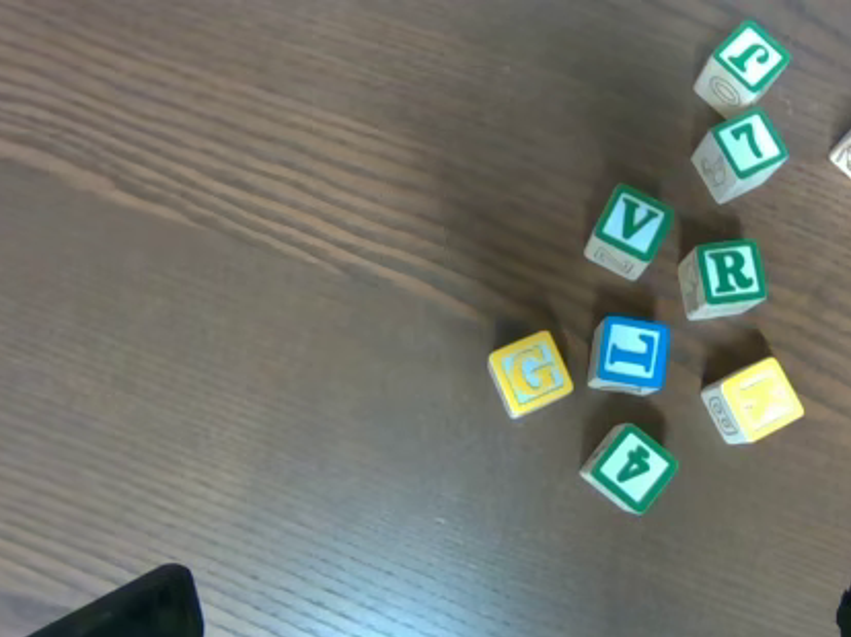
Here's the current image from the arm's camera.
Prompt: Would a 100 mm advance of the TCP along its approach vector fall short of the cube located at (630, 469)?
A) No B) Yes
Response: B

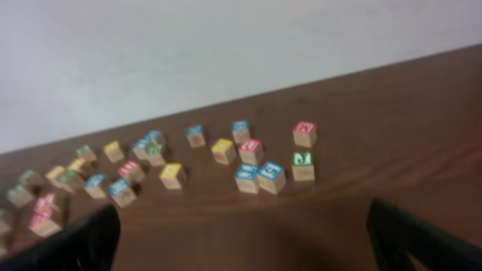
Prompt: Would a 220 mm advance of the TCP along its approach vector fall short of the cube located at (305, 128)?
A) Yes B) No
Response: A

